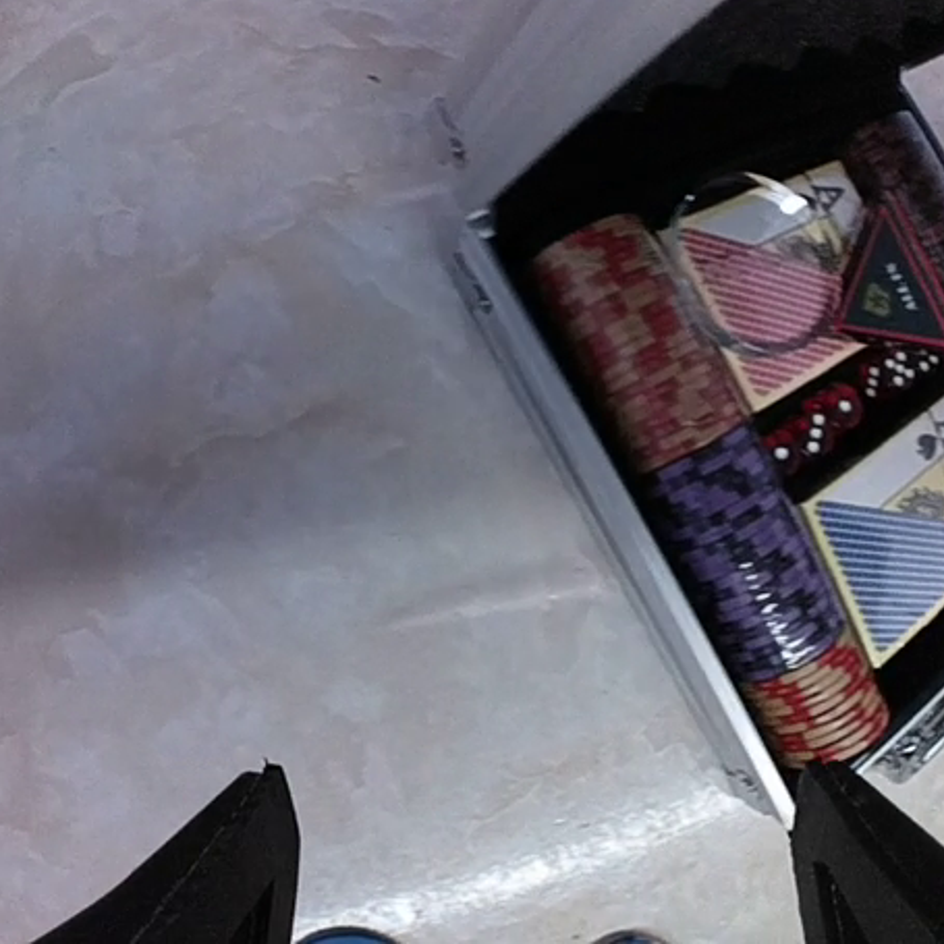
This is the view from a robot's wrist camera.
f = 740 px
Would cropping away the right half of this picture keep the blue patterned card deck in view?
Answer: no
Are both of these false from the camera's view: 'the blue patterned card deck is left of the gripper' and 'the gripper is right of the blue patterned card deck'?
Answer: yes
